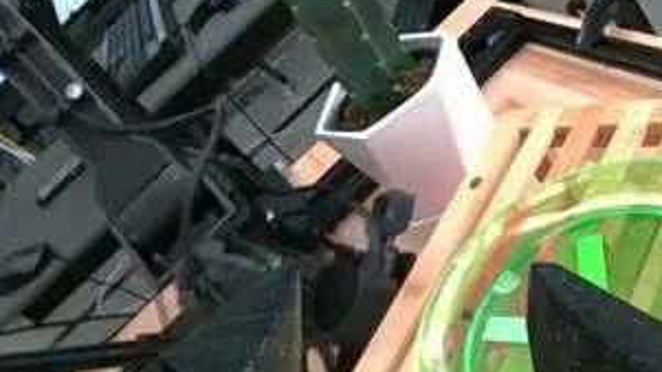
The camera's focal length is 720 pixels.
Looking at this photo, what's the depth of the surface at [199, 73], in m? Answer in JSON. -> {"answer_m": 1.040}
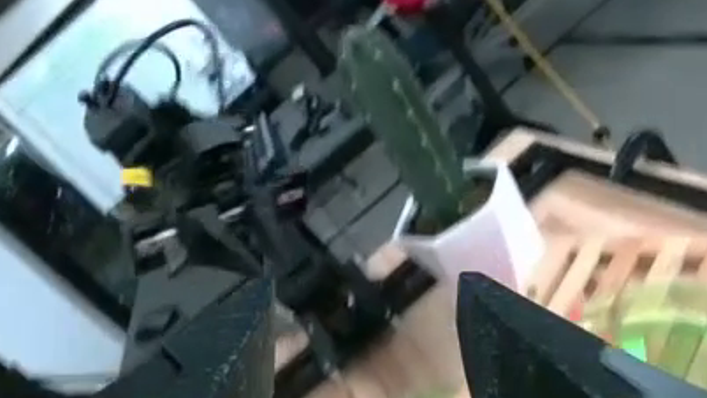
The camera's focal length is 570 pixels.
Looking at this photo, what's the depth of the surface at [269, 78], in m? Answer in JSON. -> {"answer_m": 3.308}
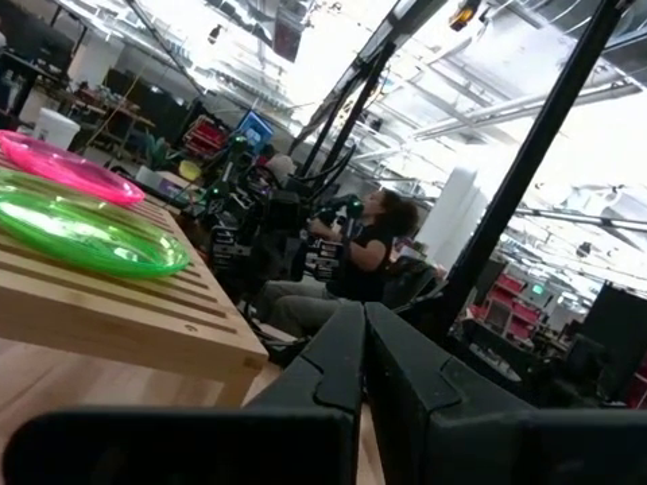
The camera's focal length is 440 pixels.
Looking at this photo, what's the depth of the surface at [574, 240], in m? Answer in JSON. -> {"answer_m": 5.079}
